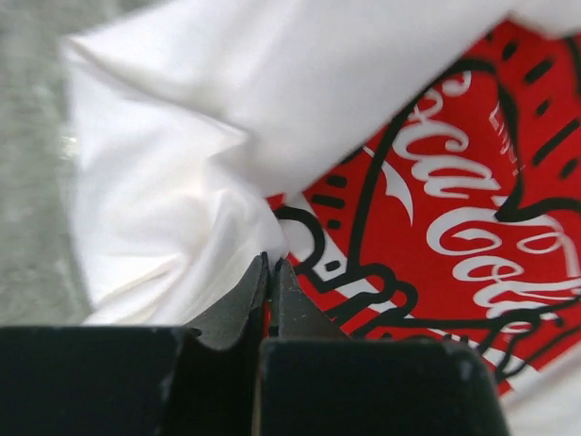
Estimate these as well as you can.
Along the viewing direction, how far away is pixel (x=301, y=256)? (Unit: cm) Somewhere near 21.4 cm.
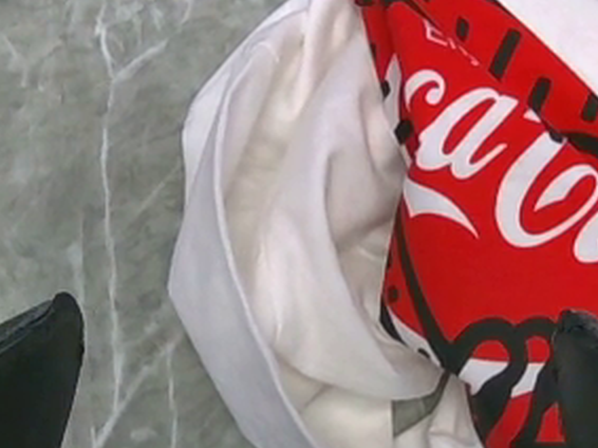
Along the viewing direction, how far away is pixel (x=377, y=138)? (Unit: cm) Somewhere near 31.0 cm.
